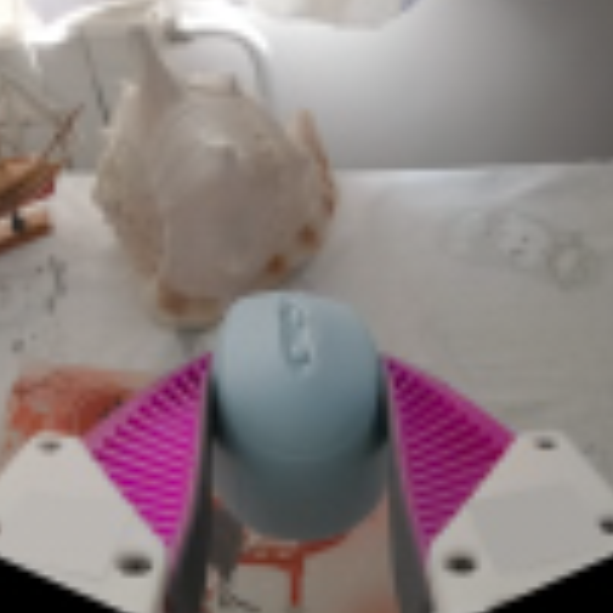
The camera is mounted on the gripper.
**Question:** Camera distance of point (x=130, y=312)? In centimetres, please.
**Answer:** 38.8

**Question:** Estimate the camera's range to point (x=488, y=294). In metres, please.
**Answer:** 0.379

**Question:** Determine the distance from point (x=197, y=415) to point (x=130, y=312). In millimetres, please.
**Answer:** 290

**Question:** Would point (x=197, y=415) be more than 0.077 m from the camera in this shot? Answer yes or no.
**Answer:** yes

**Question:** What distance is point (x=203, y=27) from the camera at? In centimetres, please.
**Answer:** 56.3

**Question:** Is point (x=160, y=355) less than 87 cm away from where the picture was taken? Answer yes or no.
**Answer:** yes

